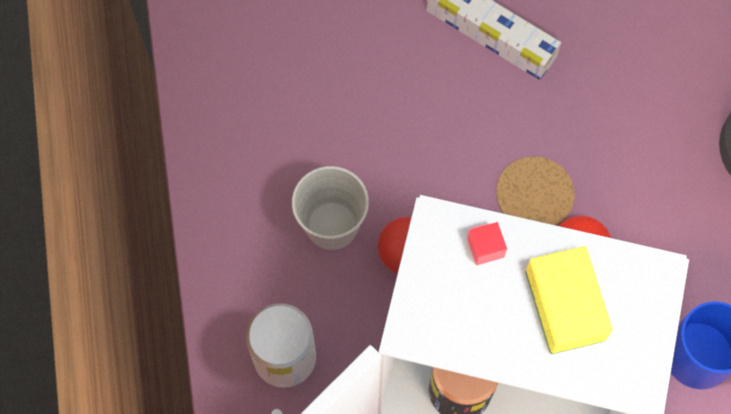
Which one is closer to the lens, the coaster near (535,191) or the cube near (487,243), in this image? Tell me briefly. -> Should be the cube.
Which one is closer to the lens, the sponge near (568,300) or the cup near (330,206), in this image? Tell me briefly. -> Should be the sponge.
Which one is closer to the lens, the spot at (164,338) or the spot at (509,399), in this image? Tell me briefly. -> Should be the spot at (509,399).
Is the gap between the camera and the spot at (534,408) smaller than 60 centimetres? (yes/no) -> No.
